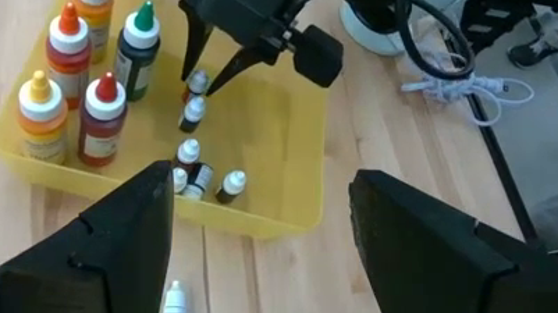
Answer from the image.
[request] How far forward is the yellow tray located at <295, 159>, measured from the fingertips along where the gripper points? Report lengths in cm. Just the number.
[reply] 30.1
[request] how much left or right till im lined up with the yellow tray located at <295, 159>
Report lengths in cm.
[reply] right: 5.6
